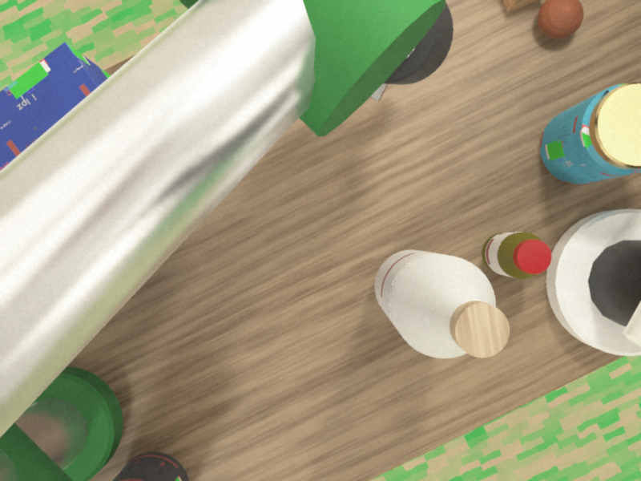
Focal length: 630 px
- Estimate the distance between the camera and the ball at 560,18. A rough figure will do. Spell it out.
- sixty centimetres
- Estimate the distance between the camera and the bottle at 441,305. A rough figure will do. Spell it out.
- forty centimetres
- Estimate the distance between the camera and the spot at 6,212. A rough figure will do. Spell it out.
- twenty-one centimetres
